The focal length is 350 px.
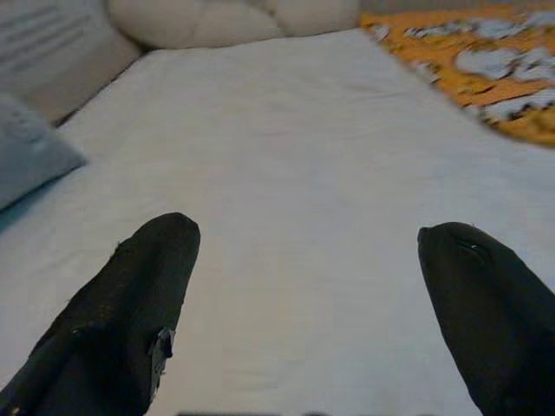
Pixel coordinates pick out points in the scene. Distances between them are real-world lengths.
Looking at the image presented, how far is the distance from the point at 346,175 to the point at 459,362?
38.7cm

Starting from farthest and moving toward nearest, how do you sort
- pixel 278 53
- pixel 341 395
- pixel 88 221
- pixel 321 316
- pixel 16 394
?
pixel 278 53, pixel 88 221, pixel 321 316, pixel 341 395, pixel 16 394

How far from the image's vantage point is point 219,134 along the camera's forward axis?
585 millimetres

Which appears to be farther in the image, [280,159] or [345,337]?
[280,159]

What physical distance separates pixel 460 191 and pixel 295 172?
7.98 inches

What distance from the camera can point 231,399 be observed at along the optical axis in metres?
0.256

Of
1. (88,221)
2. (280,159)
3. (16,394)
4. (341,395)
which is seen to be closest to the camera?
(16,394)

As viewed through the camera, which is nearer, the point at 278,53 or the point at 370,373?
the point at 370,373

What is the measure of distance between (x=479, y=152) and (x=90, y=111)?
0.723 meters

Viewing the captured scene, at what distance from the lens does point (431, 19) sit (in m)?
1.006

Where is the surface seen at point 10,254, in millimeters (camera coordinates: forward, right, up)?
(395, -306, -50)

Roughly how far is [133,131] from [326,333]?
1.681 ft

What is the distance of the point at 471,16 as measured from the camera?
100.2 centimetres

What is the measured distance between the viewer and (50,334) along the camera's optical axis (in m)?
0.059

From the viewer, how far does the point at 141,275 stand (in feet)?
0.225

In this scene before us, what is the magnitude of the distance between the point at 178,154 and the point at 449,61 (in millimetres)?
590

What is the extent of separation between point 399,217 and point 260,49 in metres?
0.744

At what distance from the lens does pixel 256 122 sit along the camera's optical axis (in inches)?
23.97

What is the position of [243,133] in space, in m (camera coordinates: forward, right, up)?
(0.580, -0.063, 0.125)

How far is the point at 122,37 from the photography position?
97.0cm

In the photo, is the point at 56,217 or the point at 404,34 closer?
the point at 56,217

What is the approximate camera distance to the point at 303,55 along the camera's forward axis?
88.3 cm

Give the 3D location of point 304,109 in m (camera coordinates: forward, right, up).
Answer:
(0.633, 0.042, 0.180)
